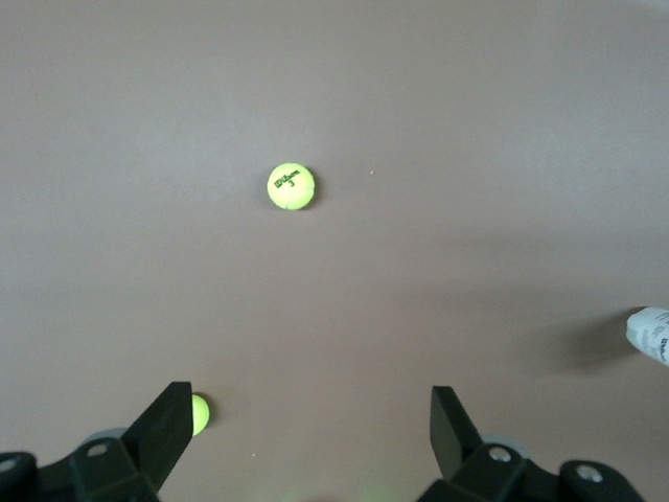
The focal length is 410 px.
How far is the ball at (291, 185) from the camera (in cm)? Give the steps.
Physical size ≈ 6.6 cm
Endpoints: (291, 163), (291, 209)
Apparent size = 209 − 163 = 46 px
Depth = focal length × physical size / apparent size = 410 × 6.6 / 46 = 58.8 cm
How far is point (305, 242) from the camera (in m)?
0.648
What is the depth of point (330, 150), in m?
0.624
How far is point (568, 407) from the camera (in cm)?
66.6
